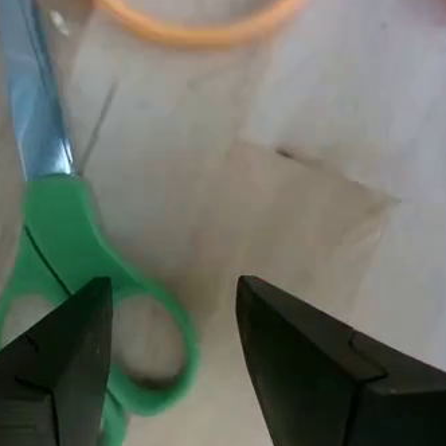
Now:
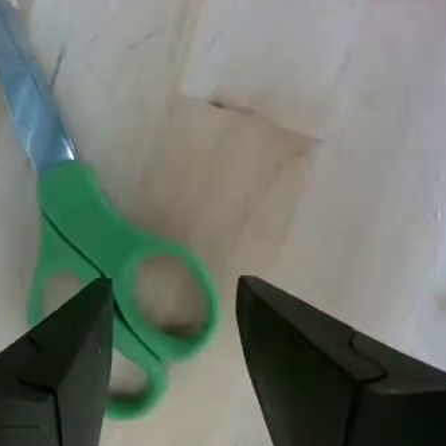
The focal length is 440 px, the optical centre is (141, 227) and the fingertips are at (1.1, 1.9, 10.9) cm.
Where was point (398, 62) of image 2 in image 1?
out of view
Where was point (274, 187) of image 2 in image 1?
[340, 250]
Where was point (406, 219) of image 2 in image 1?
out of view
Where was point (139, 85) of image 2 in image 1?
[196, 126]
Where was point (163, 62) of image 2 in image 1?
[223, 100]
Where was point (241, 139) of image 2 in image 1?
[307, 191]
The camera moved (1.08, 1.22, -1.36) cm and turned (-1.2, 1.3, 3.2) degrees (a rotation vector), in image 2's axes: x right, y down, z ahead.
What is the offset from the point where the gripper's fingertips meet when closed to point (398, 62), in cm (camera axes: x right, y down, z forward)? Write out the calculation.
Match in image 1: out of view, so can't triangulate
Depth ≈ 12.4 cm
Right of the camera = (x - centre x) × depth / focal length = (398 - 141) × 12.4 / 440 = 7.2 cm
Down from the camera = (y - centre y) × depth / focal length = (62 - 227) × 12.4 / 440 = -4.7 cm
From the fingertips = (right, down, depth) - fingertips = (7.2, -4.7, 12.4) - (1.1, 1.9, 10.9) = (6.1, -6.6, 1.5) cm
Would the fingertips close on that exact spot? no
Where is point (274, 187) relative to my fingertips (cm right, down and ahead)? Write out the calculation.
Match in image 1: (340, 250)
Lens distortion: small
Corrected for the turn = (340, 250) rotated by (1.2, -1.3, -3.2) degrees = (329, 230)
Disparity in x = 329 - 274 = 55 px
Pixels from centre = 329 - 141 = 188 px
Depth = (focal length × move right - pixels from centre × move ahead) / disparity = (440 × 1.08 - 188 × (-1.36)) / 55 = (475.2 - (-255.68)) / 55 = 730.88 / 55 = 13.3 cm
Right of the camera = (x - centre x) × depth / focal length = (274 - 141) × 13.3 / 440 = 4.0 cm
Down from the camera = (y - centre y) × depth / focal length = (187 - 227) × 13.3 / 440 = -1.2 cm
From the fingertips = (right, down, depth) - fingertips = (4.0, -1.2, 13.3) - (1.1, 1.9, 10.9) = (2.9, -3.1, 2.4) cm
Would the fingertips close on that exact spot? no
